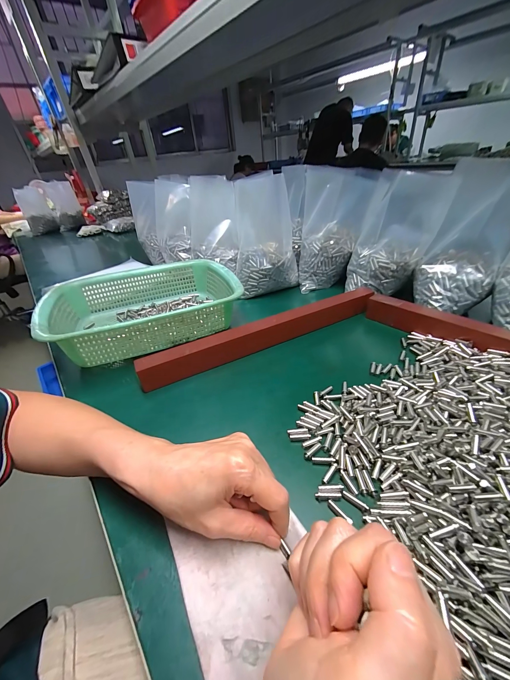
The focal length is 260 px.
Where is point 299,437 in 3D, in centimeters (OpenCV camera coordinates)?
(4.5, 9.9, 26.4)

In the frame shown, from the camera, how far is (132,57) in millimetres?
710

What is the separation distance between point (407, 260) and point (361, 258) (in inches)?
2.94

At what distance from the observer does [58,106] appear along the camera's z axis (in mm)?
1177

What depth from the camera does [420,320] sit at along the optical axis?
39.0cm

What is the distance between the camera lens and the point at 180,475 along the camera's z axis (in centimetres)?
18.1

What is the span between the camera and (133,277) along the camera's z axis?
1.675ft

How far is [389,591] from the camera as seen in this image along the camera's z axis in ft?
0.297

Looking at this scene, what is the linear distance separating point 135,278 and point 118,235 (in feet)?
3.069

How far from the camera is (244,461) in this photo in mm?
176

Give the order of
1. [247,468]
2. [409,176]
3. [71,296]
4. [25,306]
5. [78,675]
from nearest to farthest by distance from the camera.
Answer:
1. [247,468]
2. [78,675]
3. [409,176]
4. [71,296]
5. [25,306]

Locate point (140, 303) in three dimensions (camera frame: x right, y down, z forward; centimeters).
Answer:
(-23.5, -7.5, 53.4)

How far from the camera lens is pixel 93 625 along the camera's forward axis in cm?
29.3

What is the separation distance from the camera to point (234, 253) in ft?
1.944

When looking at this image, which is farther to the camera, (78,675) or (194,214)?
(194,214)

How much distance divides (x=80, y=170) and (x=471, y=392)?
1861mm

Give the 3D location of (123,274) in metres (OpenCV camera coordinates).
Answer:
(-0.255, -0.128, 0.506)

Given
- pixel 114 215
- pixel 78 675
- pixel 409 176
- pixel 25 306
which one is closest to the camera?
pixel 78 675

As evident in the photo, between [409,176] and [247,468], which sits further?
[409,176]

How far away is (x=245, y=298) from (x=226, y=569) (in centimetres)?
45.3

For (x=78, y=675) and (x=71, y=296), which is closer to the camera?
(x=78, y=675)

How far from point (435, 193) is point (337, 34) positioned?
1.715 ft

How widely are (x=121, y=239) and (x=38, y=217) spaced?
0.455 metres
